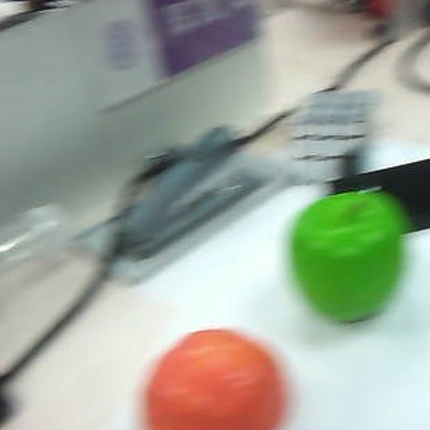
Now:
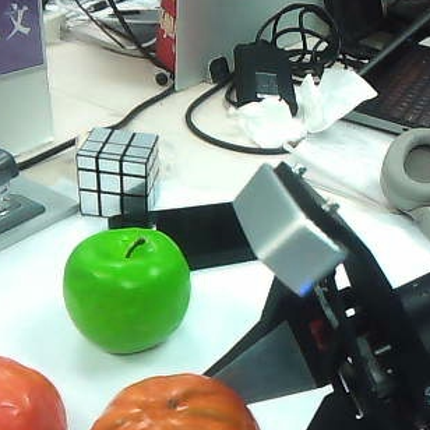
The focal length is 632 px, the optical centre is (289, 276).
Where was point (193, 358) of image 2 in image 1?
[412, 324]
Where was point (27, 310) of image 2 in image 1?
[254, 281]
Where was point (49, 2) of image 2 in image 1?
out of view
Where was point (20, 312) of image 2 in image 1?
[248, 282]
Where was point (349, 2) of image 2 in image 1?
out of view
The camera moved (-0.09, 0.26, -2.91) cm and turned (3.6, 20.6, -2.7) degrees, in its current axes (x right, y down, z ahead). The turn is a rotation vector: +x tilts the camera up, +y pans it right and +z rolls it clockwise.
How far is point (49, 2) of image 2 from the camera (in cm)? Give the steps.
Match in image 1: out of view, so can't triangulate
Depth by eye ~ 89.3 cm
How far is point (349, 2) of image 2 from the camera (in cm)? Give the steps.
Match in image 1: out of view, so can't triangulate
Depth by eye ~ 104.8 cm
